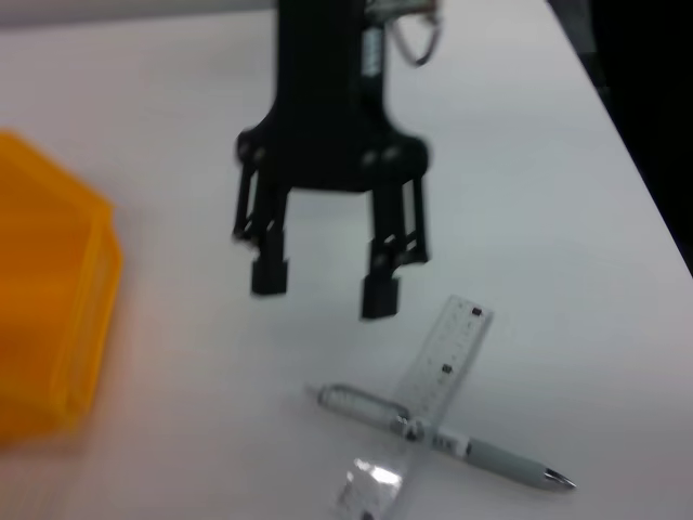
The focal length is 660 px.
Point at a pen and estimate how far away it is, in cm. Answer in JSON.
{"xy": [344, 400], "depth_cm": 36.5}
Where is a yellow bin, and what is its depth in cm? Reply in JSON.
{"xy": [61, 260], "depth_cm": 40.5}
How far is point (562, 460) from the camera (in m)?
0.35
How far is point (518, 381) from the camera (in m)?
0.38
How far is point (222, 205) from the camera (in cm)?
47.5
